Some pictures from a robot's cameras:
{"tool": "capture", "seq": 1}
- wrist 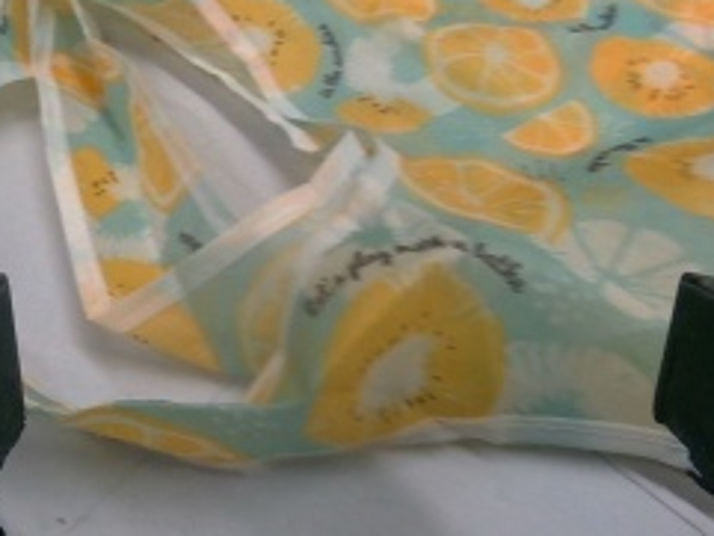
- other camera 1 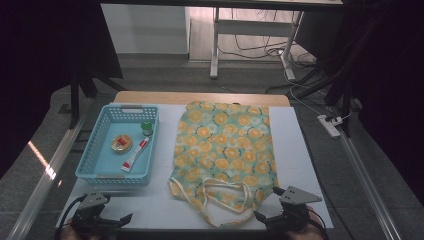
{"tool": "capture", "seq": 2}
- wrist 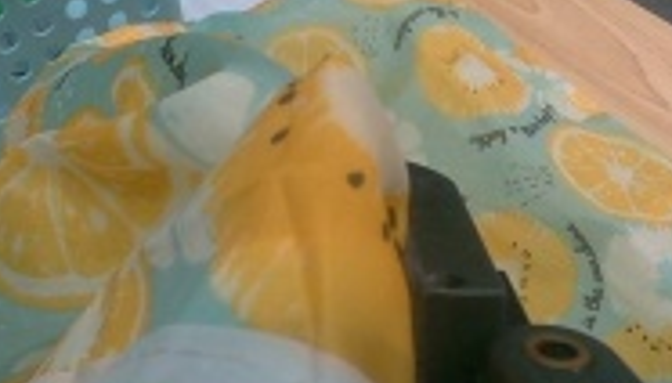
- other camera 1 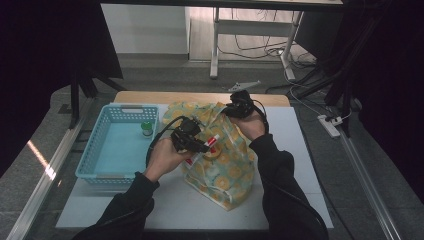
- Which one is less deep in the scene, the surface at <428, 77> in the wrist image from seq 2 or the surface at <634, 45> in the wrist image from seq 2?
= surface at <428, 77> in the wrist image from seq 2
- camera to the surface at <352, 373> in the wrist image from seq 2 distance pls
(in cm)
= 7.1
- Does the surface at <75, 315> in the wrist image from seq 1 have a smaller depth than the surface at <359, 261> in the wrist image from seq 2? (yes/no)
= No.
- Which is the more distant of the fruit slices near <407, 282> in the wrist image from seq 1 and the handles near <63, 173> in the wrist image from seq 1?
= handles
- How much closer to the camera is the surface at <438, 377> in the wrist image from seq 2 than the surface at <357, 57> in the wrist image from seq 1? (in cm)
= 15.3
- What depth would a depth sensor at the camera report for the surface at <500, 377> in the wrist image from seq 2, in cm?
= 7.0
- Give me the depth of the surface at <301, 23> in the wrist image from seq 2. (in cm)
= 31.5
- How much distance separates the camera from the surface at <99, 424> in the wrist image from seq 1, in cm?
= 12.7
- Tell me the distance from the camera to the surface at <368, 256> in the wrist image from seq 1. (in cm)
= 14.0
